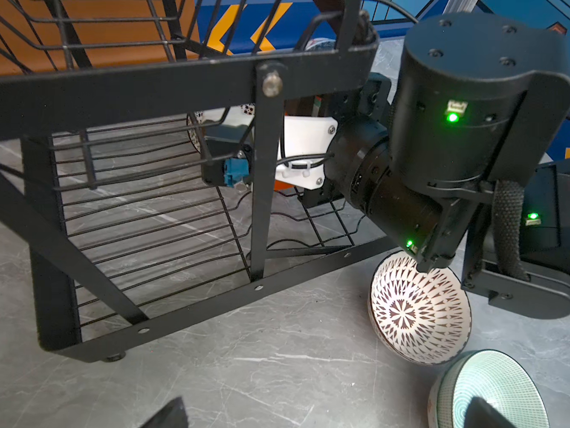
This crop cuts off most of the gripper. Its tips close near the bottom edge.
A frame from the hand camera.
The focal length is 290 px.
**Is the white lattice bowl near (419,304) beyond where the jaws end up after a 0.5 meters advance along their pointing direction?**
no

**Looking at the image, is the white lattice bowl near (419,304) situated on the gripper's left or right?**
Confirmed: right.

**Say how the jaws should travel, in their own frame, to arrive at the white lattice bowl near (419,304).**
The gripper should go 0.114 meters right, 0.122 meters down and 0.219 meters forward.

